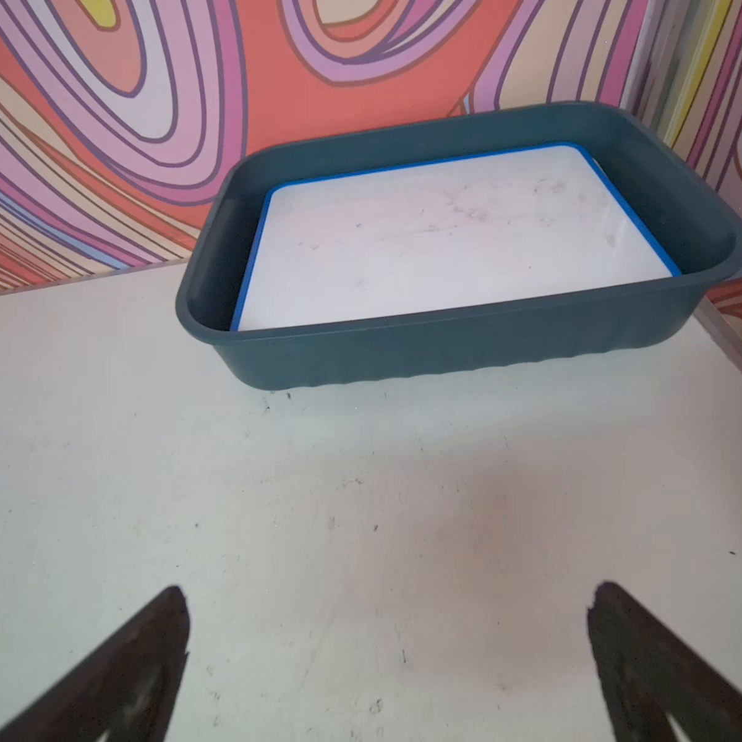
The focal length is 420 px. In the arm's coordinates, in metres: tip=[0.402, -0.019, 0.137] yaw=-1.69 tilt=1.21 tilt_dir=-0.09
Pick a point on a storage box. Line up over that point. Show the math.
Storage box: pixel (450, 350)
Spot straight below the gripper: (420, 696)
Error right in the image ≈ 0.027 m
Error up in the image ≈ 0.160 m
Image right, in the arm's axes = (cos(yaw), sin(yaw)) = (cos(-1.69), sin(-1.69)) = (-0.119, -0.993)
Image up, in the arm's axes = (-sin(yaw), cos(yaw)) = (0.993, -0.119)
Move = error right · image right + error up · image up = 0.027 · (-0.119, -0.993) + 0.160 · (0.993, -0.119) = (0.156, -0.046) m
New position = tip + move = (0.402, -0.019) + (0.156, -0.046) = (0.558, -0.065) m
Distance to move = √(0.156² + (-0.046)²) = 0.163 m
Lined up before the move (within 0.02 m)? 0.163 ≥ 0.02, so no
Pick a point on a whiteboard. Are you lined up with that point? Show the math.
Whiteboard: pixel (450, 243)
Spot straight below the gripper: (420, 696)
Error right in the image ≈ 0.035 m
Error up in the image ≈ 0.264 m
Image right, in the arm's axes = (cos(yaw), sin(yaw)) = (cos(-1.69), sin(-1.69)) = (-0.119, -0.993)
Image up, in the arm's axes = (-sin(yaw), cos(yaw)) = (0.993, -0.119)
Move = error right · image right + error up · image up = 0.035 · (-0.119, -0.993) + 0.264 · (0.993, -0.119) = (0.258, -0.066) m
New position = tip + move = (0.402, -0.019) + (0.258, -0.066) = (0.660, -0.085) m
Distance to move = √(0.258² + (-0.066)²) = 0.266 m
Lined up (within 0.02 m)? 0.266 ≥ 0.02, so no
